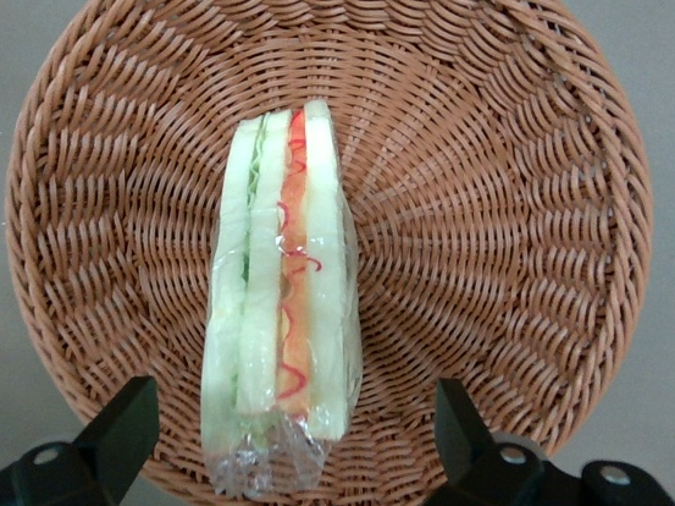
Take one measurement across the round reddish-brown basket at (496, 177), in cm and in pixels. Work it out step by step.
Physical size: about 28.8 cm
Edge pixels: (7, 226), (649, 226)
Size in the image = 649 - 7 = 642 px
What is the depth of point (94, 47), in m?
0.21
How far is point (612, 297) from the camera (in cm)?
20.2
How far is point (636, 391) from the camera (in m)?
0.27
